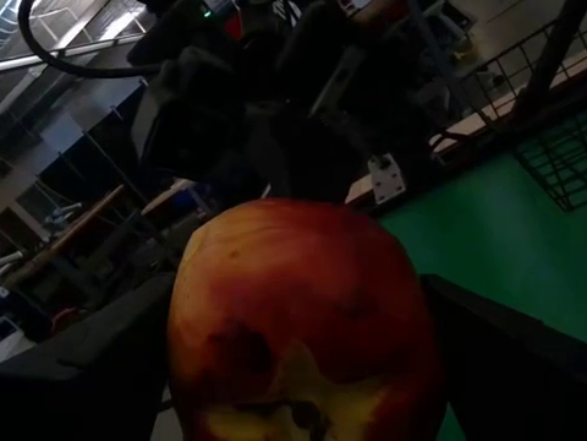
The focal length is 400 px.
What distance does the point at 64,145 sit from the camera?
4171 mm

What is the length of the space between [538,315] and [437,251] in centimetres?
15.7

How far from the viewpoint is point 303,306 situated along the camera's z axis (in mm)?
75

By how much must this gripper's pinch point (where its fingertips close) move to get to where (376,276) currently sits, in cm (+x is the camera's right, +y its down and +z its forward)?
(1.2, -0.9, -2.8)

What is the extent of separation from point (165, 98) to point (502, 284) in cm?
35.0

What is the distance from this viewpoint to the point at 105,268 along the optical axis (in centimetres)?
351.7

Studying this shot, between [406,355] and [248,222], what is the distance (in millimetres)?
42

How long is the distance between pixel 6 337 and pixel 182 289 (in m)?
4.515

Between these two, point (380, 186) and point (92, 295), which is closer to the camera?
point (380, 186)

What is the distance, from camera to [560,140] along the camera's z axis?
20.37 inches

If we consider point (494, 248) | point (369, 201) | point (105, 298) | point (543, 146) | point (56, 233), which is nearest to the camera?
point (494, 248)

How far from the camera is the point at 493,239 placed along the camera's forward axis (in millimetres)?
447

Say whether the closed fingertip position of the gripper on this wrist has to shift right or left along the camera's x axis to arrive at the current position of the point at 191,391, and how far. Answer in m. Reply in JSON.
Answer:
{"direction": "left", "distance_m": 0.024}

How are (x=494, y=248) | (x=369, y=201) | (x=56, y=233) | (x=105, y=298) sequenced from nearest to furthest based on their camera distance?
1. (x=494, y=248)
2. (x=369, y=201)
3. (x=105, y=298)
4. (x=56, y=233)

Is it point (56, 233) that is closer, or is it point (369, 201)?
point (369, 201)

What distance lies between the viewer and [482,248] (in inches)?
17.60

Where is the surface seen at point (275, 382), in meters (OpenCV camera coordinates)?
(-0.003, 0.030, 0.073)

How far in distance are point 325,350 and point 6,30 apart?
456.1 centimetres

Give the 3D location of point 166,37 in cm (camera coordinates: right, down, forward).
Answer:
(-8.2, -11.8, 25.1)

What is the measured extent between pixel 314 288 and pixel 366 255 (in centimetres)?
1.4

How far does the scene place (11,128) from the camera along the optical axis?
411.1cm

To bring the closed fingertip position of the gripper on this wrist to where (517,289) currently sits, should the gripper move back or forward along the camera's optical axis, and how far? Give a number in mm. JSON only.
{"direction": "forward", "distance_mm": 267}

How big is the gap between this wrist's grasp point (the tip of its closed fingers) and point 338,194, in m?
0.097

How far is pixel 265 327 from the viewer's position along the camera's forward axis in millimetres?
74

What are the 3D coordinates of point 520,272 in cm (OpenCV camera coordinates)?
(21.8, 5.0, 39.1)

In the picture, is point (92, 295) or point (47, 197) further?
point (47, 197)

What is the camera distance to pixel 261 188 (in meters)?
0.245
